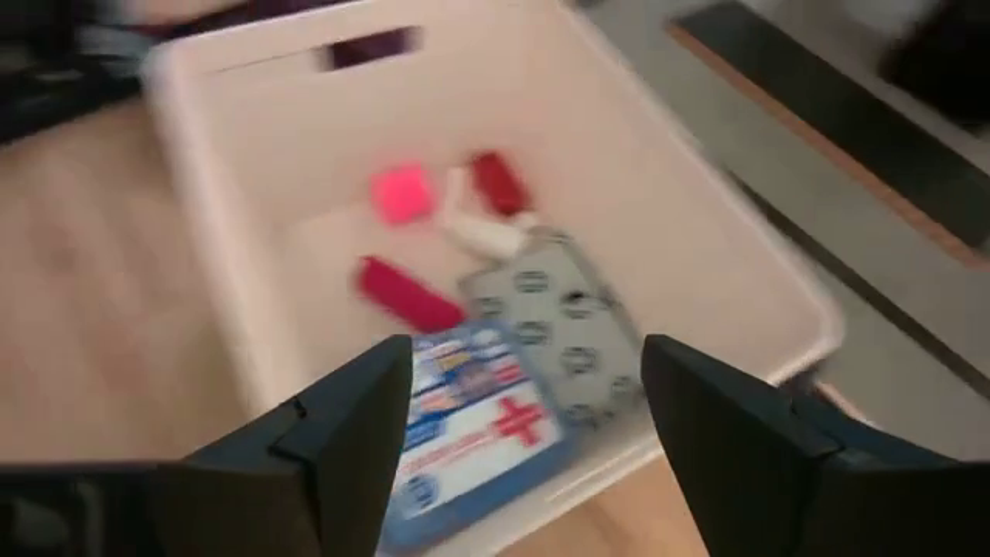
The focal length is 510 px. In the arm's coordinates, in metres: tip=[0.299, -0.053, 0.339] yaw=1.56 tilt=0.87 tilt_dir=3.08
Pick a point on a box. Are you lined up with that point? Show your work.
Box: at (286, 123)
Where the gripper would land if it went straight down: (479, 507)
Offset right in the picture: about -0.167 m
Offset up in the picture: about 0.273 m
Picture right, in the arm's axes = (cos(yaw), sin(yaw)) = (cos(1.56), sin(1.56)) = (0.011, 1.000)
Picture up, in the arm's axes = (-sin(yaw), cos(yaw)) = (-1.000, 0.011)
Move = offset right * picture right + offset up * picture up = -0.167 * (0.011, 1.000) + 0.273 * (-1.000, 0.011) = (-0.275, -0.164) m
Target = tip + move = (0.299, -0.053) + (-0.275, -0.164) = (0.024, -0.217) m
Distance to move = sqrt((-0.275)^2 + (-0.164)^2) = 0.320 m
Lined up (within 0.02 m)? 0.320 >= 0.02, so no
